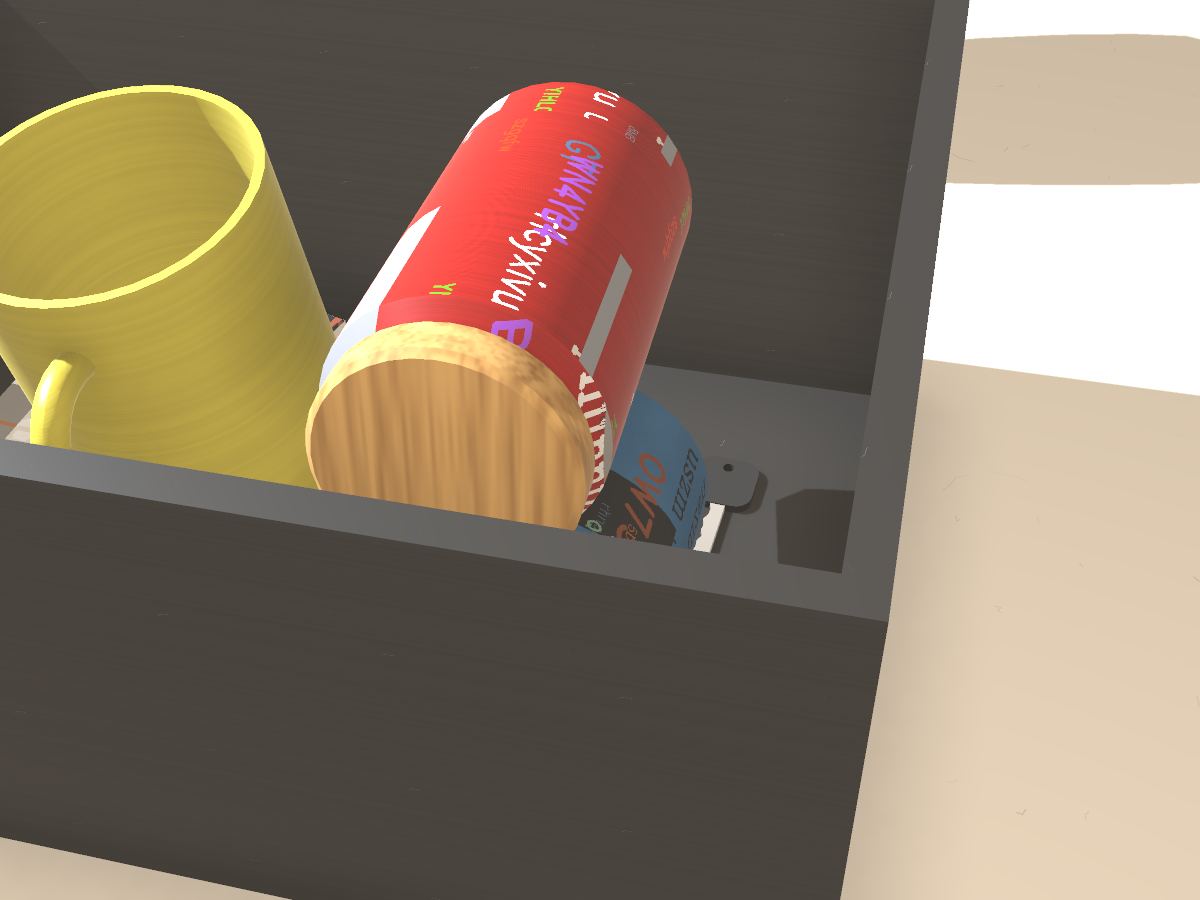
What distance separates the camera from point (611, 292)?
0.388 m

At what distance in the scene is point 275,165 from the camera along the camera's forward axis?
1.885ft

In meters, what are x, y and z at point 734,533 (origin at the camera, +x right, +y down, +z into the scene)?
(0.048, 0.030, 0.535)

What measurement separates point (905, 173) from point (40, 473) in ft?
1.010

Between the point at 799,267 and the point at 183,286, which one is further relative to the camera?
the point at 799,267

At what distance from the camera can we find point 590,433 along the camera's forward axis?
36.4 cm

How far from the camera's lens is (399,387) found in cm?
35.1

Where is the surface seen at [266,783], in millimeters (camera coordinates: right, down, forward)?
(-88, 88, 396)

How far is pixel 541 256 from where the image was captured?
0.377m

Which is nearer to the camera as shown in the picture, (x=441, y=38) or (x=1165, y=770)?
(x=1165, y=770)

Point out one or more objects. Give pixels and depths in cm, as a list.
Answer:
- mug (181,330): 39.7 cm

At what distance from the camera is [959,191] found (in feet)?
2.245

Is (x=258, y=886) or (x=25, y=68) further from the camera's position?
(x=25, y=68)

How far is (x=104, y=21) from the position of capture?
546mm

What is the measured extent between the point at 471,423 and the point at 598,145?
115 millimetres

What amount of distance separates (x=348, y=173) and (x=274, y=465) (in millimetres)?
163

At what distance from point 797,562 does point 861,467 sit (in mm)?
205

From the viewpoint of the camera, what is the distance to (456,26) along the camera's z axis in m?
0.513
